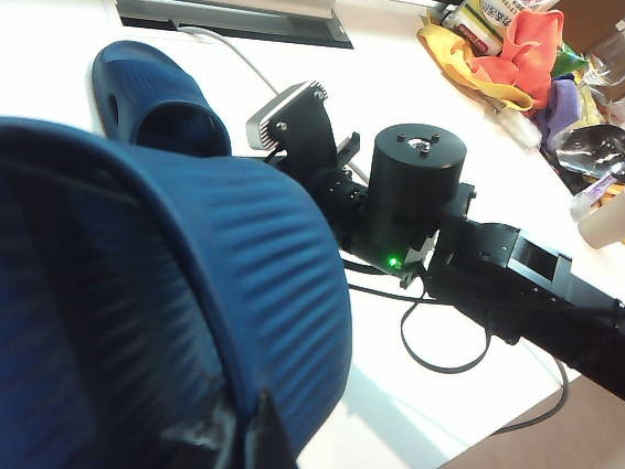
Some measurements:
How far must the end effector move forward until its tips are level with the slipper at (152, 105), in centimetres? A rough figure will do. Close to 37 centimetres.
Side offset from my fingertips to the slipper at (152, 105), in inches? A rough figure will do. About 5 inches left.
